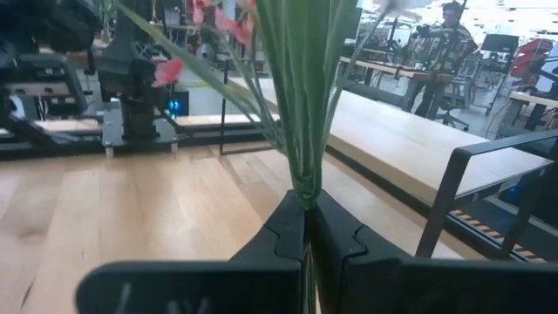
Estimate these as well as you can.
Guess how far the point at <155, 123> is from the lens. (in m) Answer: 0.567 m.
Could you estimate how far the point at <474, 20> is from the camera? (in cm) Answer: 310.7 cm.
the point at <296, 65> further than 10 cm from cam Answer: No.
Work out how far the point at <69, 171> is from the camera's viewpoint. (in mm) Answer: 422 mm.
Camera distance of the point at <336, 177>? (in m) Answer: 0.517 m.
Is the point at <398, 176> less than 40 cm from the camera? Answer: Yes.
